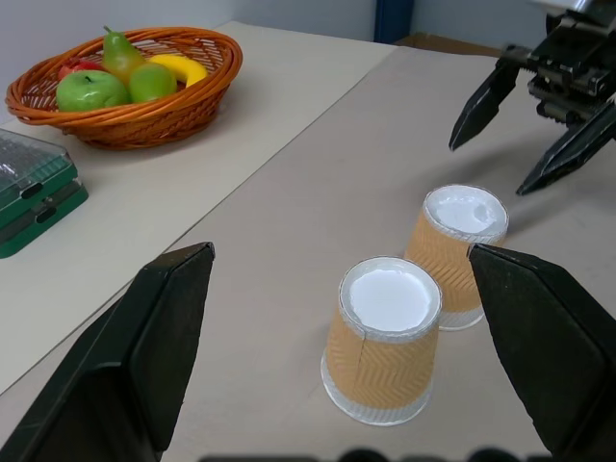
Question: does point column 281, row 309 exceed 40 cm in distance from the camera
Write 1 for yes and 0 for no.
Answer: 0

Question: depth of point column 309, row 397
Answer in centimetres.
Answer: 24 cm

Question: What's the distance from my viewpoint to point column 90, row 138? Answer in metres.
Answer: 0.42 m

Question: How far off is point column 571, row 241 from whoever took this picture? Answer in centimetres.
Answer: 31 cm

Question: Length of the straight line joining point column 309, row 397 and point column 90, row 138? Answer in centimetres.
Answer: 37 cm

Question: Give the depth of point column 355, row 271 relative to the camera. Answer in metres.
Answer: 0.21 m

